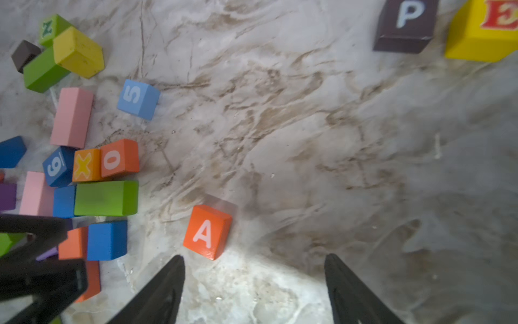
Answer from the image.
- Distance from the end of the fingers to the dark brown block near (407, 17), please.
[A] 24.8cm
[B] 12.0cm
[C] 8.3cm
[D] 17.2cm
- D
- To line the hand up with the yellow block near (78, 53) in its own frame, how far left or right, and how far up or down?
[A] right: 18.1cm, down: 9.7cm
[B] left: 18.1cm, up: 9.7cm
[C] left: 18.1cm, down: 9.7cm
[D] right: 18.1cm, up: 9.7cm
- B
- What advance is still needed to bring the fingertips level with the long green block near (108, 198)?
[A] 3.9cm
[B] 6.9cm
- B
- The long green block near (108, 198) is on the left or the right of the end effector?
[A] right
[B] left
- B
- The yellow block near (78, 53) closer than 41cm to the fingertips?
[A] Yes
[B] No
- A
